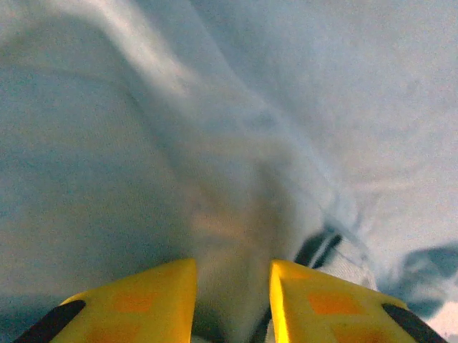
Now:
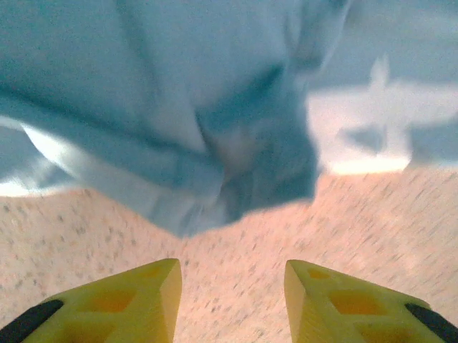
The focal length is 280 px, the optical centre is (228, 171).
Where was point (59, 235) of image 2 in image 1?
out of view
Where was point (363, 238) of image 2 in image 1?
out of view
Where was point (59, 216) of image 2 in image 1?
out of view
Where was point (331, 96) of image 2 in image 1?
hidden
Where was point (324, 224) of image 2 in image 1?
out of view
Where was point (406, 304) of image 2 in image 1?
on the gripper
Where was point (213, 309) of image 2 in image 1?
out of view
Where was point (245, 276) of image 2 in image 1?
out of view
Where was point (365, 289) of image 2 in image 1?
on the gripper
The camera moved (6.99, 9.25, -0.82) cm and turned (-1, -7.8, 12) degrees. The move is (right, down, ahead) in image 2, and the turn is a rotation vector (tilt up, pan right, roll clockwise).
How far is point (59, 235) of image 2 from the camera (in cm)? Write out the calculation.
In image 1: out of view, so can't triangulate
Depth by eye ~ 15.8 cm
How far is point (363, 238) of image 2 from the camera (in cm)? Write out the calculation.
In image 1: out of view, so can't triangulate
Depth by eye ~ 20.7 cm
